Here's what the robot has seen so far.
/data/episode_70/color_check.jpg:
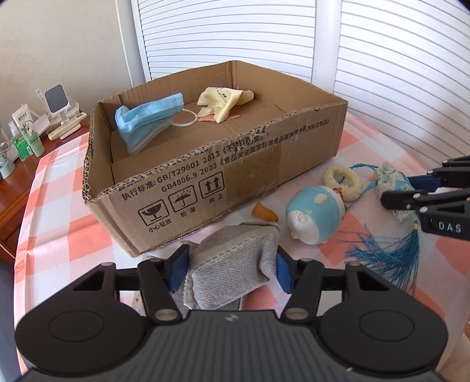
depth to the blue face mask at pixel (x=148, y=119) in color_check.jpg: 9.5 in
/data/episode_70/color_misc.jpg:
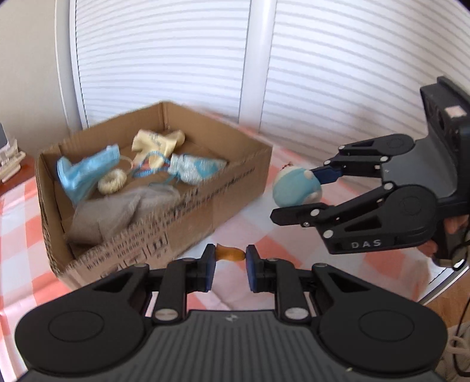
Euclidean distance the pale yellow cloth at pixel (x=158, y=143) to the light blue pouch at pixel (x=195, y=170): 3.3 in
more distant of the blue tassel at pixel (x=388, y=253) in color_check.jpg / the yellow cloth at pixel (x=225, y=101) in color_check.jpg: The yellow cloth
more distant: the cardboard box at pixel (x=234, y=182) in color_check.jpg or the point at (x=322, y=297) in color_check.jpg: The cardboard box at pixel (x=234, y=182) in color_check.jpg
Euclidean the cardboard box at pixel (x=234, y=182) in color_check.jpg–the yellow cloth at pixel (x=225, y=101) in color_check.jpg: 6.1 in
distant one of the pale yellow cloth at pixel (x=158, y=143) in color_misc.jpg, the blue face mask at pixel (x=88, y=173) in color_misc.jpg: The pale yellow cloth
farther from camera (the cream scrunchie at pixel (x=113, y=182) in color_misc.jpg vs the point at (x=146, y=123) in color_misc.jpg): The point at (x=146, y=123) in color_misc.jpg
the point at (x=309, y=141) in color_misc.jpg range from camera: 18.1 in
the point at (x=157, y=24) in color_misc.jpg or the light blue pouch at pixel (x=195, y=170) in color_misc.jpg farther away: The point at (x=157, y=24) in color_misc.jpg
